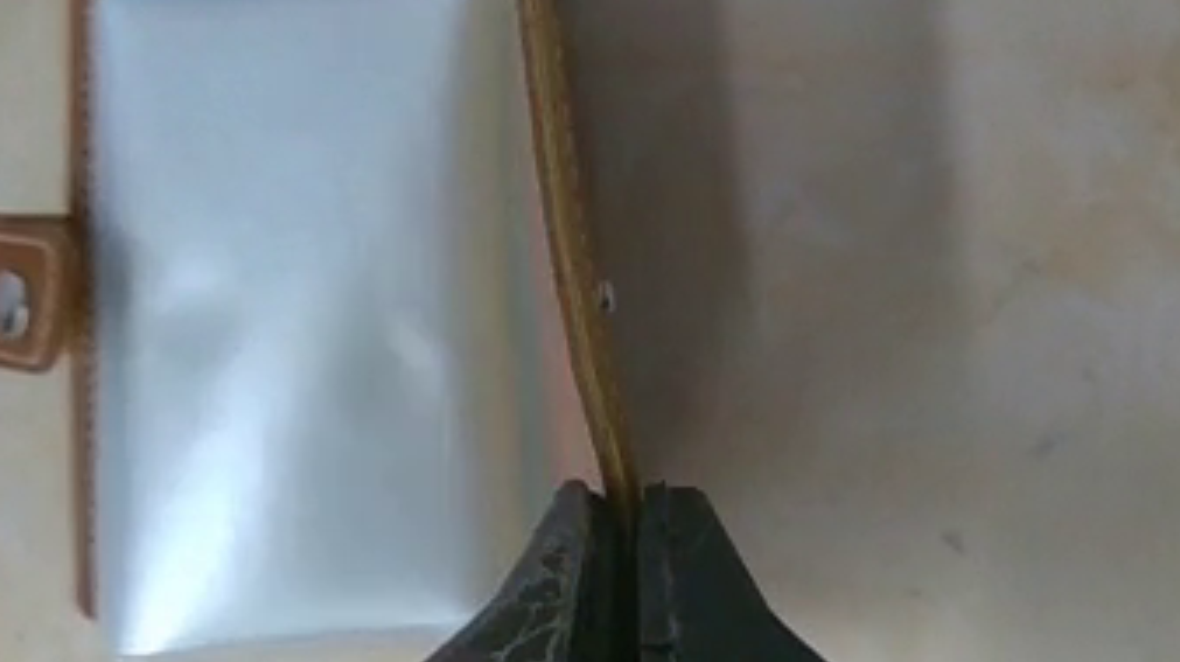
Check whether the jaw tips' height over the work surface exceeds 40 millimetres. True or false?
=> True
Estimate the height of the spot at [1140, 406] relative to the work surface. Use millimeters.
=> 0 millimetres
